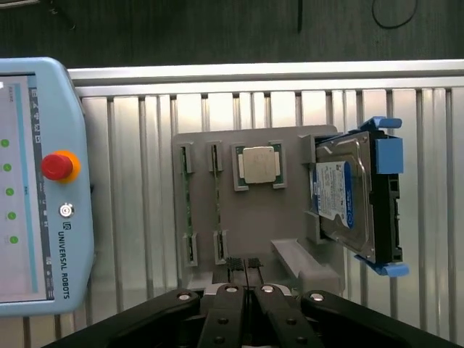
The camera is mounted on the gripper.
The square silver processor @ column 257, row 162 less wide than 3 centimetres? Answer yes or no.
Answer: No
